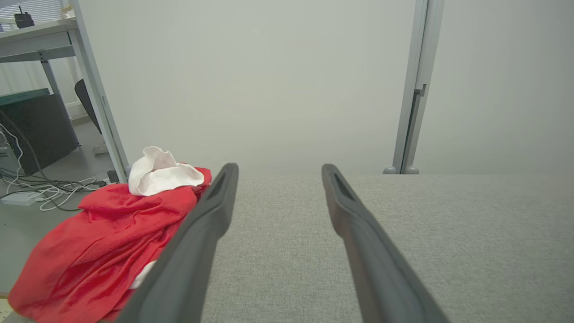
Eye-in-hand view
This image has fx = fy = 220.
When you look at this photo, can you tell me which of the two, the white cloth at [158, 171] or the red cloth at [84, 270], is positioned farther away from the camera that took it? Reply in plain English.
Between the white cloth at [158, 171] and the red cloth at [84, 270], the more distant from the lens is the white cloth.
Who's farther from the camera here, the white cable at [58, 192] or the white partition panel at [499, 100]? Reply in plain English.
From the camera's viewpoint, the farther of the white cable at [58, 192] and the white partition panel at [499, 100] is the white cable.
